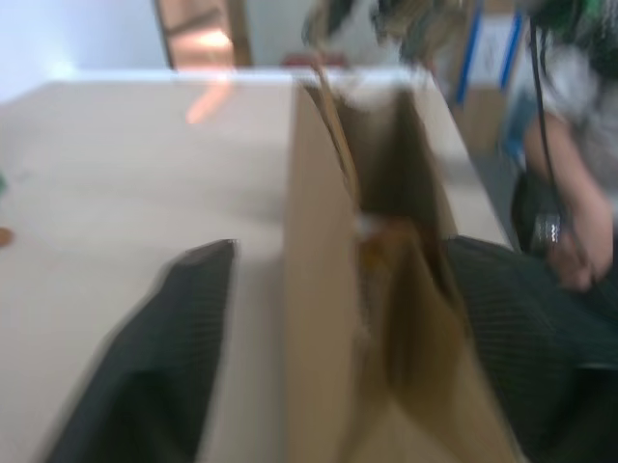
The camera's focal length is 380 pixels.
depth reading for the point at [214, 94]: 67.5 centimetres
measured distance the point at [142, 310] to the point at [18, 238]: 38.0 centimetres
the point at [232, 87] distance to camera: 70.5 centimetres
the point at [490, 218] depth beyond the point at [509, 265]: 30.8 centimetres
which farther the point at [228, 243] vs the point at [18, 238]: the point at [18, 238]
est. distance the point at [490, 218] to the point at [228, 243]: 35.2 centimetres
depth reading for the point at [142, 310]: 6.8 centimetres
